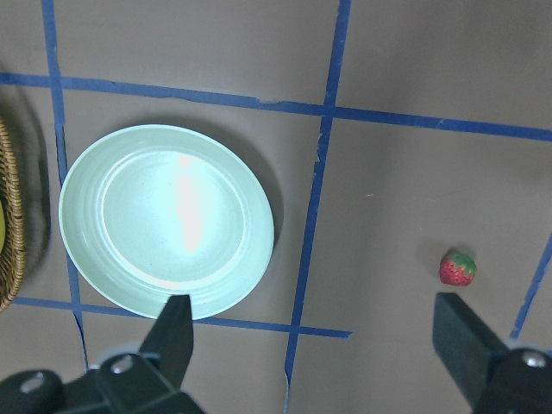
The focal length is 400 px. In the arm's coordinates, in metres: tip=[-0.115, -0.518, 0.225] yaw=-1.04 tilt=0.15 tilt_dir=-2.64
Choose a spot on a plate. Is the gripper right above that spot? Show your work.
Plate: at (166, 216)
Where the gripper would land: (301, 162)
Offset right in the image ≈ -0.130 m
Offset up in the image ≈ -0.049 m
Image right, in the arm's axes = (cos(yaw), sin(yaw)) = (cos(-1.04), sin(-1.04)) = (0.506, -0.862)
Image up, in the arm's axes = (-sin(yaw), cos(yaw)) = (0.862, 0.506)
Move = offset right × image right + offset up × image up = -0.130 × (0.506, -0.862) + (-0.049) × (0.862, 0.506) = (-0.108, 0.087) m
New position = tip + move = (-0.115, -0.518) + (-0.108, 0.087) = (-0.223, -0.431) m
Length of the move = √((-0.108)² + 0.087²) = 0.139 m
Lined up (within 0.02 m)? 0.139 ≥ 0.02, so no
